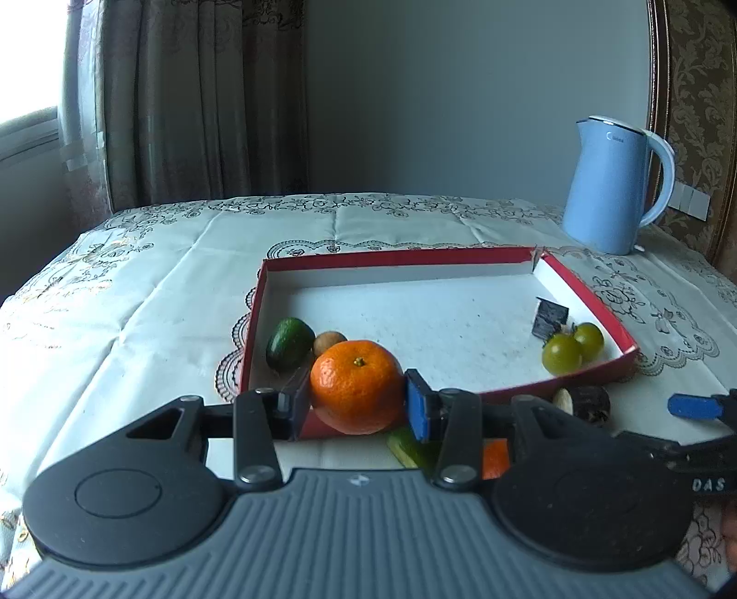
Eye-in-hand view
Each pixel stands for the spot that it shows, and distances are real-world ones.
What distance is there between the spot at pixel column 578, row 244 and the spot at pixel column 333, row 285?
Roughly 16.7 inches

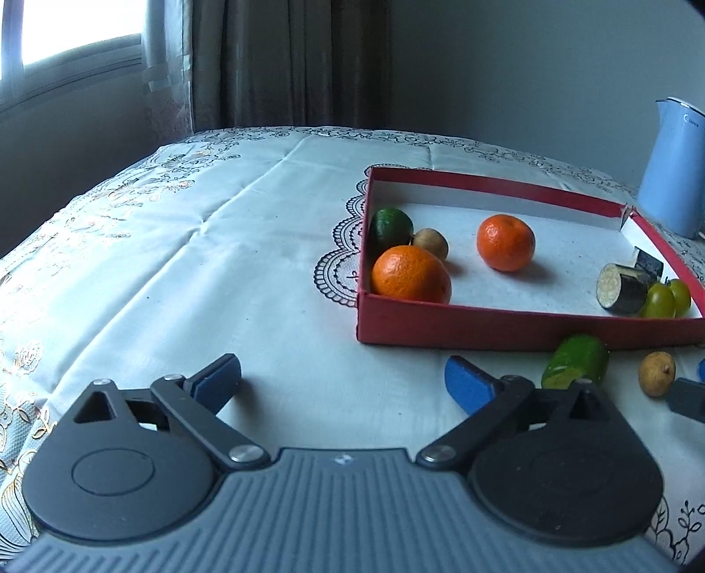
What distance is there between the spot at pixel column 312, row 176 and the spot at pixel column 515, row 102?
Roughly 38.7 inches

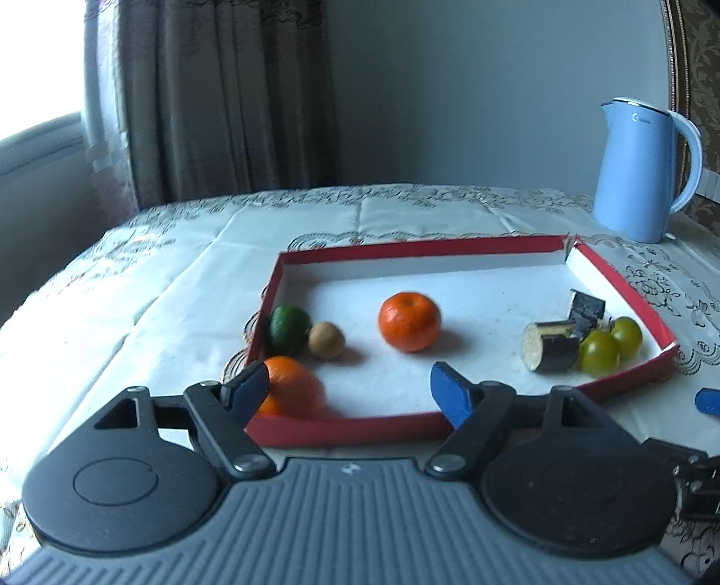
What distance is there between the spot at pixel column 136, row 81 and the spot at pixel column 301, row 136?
Roughly 26.3 inches

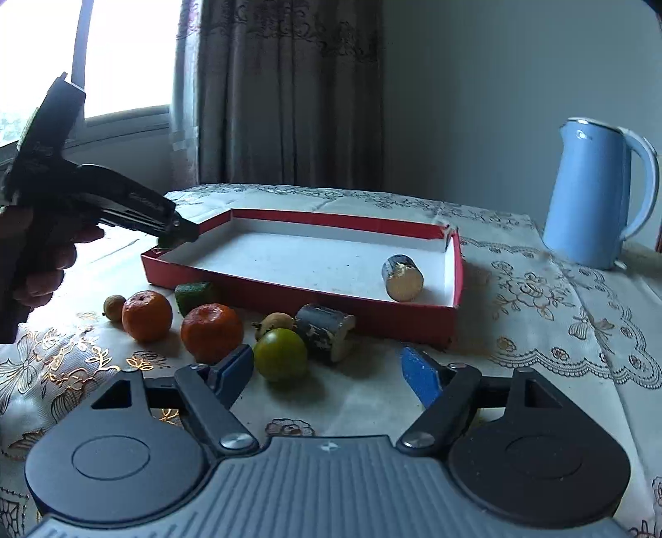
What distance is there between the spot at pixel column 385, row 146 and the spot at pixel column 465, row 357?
Roughly 51.0 inches

